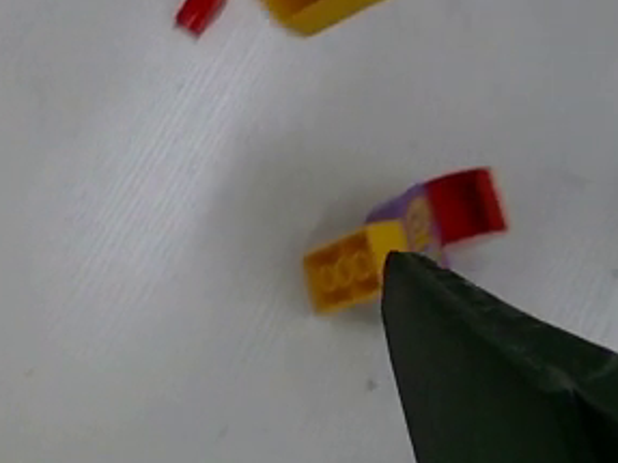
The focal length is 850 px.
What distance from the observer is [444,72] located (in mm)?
486

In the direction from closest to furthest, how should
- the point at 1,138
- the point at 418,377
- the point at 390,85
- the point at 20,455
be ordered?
the point at 418,377 → the point at 20,455 → the point at 1,138 → the point at 390,85

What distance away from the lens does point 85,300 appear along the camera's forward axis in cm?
43.1

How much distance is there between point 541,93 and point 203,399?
0.252 m

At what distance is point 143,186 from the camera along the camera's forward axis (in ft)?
1.466

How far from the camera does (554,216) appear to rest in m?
0.479

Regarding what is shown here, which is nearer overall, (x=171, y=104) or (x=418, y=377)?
(x=418, y=377)

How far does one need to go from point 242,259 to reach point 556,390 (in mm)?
364

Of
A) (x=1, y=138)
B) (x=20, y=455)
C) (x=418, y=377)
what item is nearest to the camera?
(x=418, y=377)

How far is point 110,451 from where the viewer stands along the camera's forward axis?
0.419m

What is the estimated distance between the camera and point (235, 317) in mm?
442

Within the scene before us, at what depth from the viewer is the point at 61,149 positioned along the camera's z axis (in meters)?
0.444

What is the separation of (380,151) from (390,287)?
33.0 centimetres

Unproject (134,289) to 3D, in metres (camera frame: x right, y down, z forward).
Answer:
(-0.091, 0.030, 0.436)

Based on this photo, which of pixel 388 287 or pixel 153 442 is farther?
pixel 153 442

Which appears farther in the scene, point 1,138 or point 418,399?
point 1,138

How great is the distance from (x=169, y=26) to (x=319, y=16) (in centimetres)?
21.5

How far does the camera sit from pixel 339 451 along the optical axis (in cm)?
43.7

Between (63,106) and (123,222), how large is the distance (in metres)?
0.074

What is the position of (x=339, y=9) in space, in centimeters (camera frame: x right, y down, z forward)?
(0.9, -7.1, 27.0)

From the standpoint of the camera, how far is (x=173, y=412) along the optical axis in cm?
42.8

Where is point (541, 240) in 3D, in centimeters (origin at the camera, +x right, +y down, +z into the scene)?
(12.2, 0.4, 47.6)

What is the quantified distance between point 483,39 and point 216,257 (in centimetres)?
19.7
